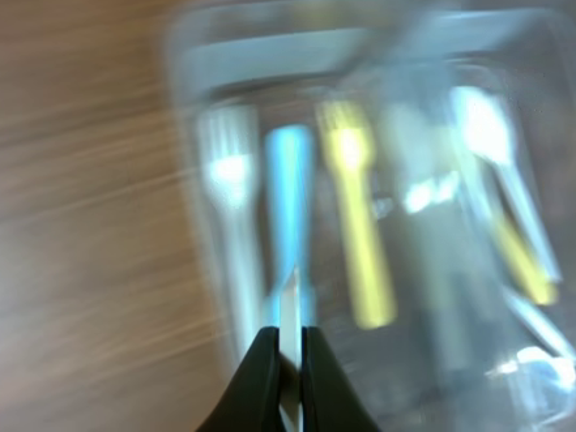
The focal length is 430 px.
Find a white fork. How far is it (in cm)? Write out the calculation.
Location: (229, 132)
Endpoints: (227, 105), (237, 347)
Size in pixels = √((237 - 227)² + (347 - 105)²) = 242 px
Actual size ≈ 16.2 cm
Depth = focal length · actual size / size in pixels = 430 · 16.2 / 242 = 28.8 cm
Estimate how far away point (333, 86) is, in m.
0.311
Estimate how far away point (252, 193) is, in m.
0.288
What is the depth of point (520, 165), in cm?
34.6
